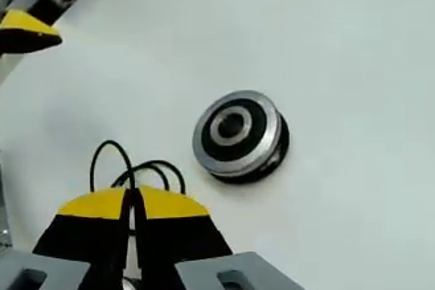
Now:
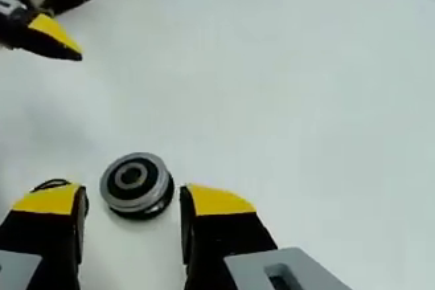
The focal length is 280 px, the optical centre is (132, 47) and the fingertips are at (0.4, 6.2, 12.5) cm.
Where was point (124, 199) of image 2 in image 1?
[227, 160]
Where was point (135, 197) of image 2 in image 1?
[240, 154]
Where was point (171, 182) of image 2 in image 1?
[284, 123]
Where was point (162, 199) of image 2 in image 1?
[277, 147]
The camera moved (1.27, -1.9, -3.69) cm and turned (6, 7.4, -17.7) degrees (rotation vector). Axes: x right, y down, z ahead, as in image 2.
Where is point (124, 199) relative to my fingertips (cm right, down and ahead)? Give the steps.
Match in image 1: (227, 160)
Lens distortion: too large to triangulate
Depth by eye ~ 14.1 cm
Right of the camera ~ -0.4 cm
Down from the camera ~ 8.5 cm
From the fingertips = (right, down, depth) - fingertips = (-0.4, 8.5, 14.1) - (0.4, 6.2, 12.5) = (-0.8, 2.3, 1.6) cm
Between the fingers? no
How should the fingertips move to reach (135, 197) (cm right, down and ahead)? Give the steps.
Match in image 1: (240, 154)
Lens distortion: too large to triangulate
Depth by eye ~ 13.9 cm
Right of the camera ~ 0.1 cm
Down from the camera ~ 8.3 cm
From the fingertips = (right, down, depth) - fingertips = (0.1, 8.3, 13.9) - (0.4, 6.2, 12.5) = (-0.3, 2.1, 1.4) cm
Between the fingers? no
